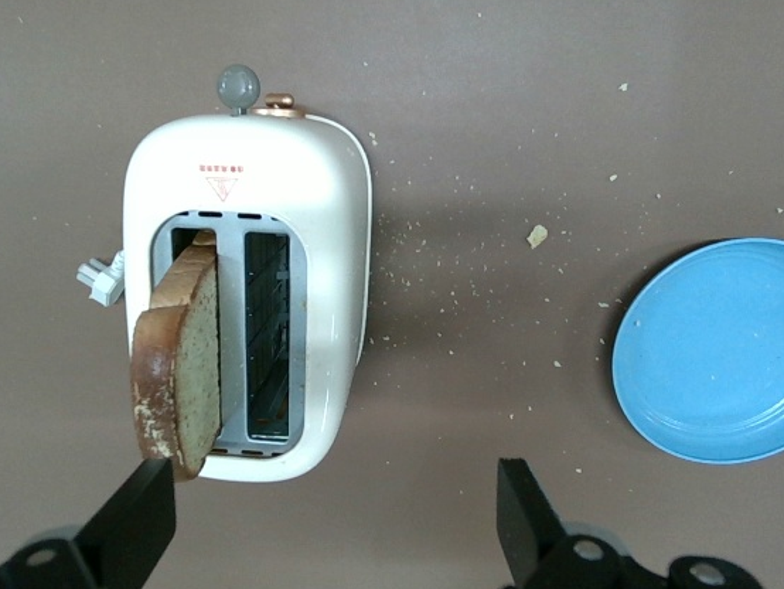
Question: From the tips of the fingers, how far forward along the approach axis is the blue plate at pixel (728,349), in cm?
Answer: 29.5 cm

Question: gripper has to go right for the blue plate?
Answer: Yep

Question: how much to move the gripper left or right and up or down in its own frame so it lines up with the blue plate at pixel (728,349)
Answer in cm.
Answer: Right 31.1 cm, down 3.7 cm

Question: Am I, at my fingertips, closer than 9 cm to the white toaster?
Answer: Nope

